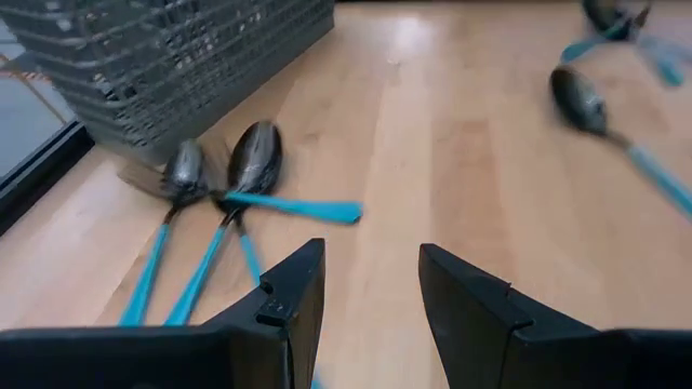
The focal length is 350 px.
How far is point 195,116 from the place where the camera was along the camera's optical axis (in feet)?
0.990

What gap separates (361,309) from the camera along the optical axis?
19.1cm

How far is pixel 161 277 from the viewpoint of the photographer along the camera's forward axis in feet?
0.704

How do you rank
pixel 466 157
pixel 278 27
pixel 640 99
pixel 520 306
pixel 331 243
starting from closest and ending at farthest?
pixel 520 306 < pixel 331 243 < pixel 466 157 < pixel 640 99 < pixel 278 27

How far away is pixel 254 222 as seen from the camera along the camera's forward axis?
0.784 feet

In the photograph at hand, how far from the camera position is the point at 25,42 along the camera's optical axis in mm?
237

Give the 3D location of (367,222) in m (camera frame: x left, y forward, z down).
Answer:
(-0.012, 0.232, 0.016)

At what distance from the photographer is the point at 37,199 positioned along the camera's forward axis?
0.271 m

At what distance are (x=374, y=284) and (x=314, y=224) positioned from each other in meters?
0.060

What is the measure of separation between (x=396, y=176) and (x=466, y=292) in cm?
19.0

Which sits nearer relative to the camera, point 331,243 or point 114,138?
point 331,243

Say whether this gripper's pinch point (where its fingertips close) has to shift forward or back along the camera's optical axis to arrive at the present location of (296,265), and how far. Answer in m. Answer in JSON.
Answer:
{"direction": "back", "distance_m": 0.022}

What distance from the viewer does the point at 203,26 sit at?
0.916ft

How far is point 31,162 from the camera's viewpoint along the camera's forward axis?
27.9 cm

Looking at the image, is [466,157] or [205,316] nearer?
[205,316]

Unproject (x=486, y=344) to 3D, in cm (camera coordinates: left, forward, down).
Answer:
(-2.6, 6.6, 2.8)

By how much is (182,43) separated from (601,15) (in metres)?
0.426

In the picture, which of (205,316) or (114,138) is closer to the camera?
(205,316)

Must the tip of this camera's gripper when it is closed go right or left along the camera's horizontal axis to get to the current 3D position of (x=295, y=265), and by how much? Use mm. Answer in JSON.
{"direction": "left", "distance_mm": 23}

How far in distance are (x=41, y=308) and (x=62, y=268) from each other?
2.8 cm

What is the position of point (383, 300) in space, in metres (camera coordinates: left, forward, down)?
(-0.019, 0.193, 0.057)

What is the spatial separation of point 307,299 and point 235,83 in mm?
302

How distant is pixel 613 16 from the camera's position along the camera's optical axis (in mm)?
377

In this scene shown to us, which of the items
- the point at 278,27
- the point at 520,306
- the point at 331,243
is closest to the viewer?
the point at 520,306

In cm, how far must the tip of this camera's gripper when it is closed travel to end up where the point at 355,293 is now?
9.5

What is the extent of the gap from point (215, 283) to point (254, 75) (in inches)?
8.84

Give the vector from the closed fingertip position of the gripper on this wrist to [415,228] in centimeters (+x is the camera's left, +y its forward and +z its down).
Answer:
(-3.3, 11.6, 0.1)
